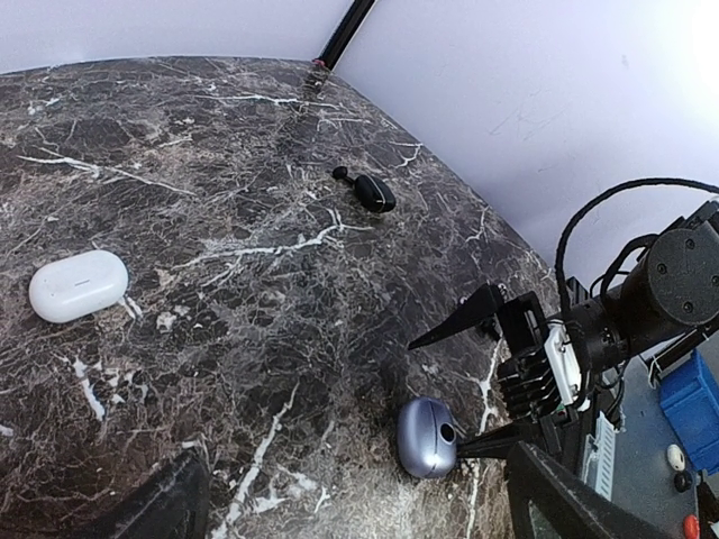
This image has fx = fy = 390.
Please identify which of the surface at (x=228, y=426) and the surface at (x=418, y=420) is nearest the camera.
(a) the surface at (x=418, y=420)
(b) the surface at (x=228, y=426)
b
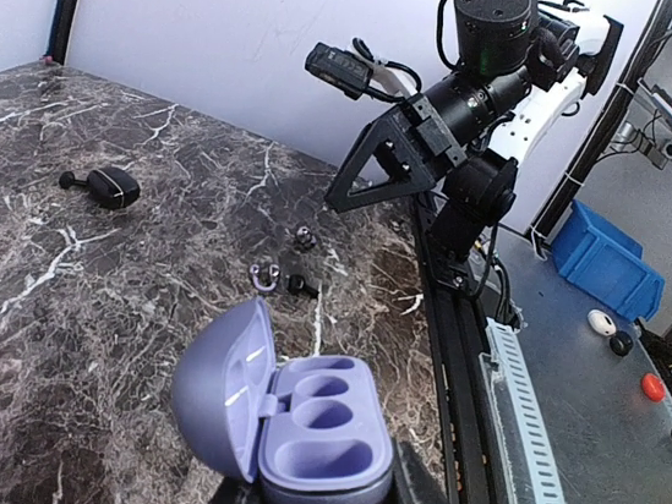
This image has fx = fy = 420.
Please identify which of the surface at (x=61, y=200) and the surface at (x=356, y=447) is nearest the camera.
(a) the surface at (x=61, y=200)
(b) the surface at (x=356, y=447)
b
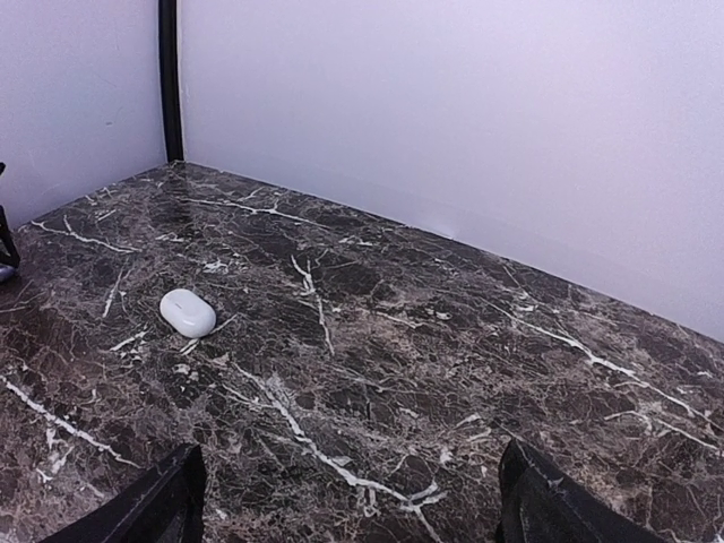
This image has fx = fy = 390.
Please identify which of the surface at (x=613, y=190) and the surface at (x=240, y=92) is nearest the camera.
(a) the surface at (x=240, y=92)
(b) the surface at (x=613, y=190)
b
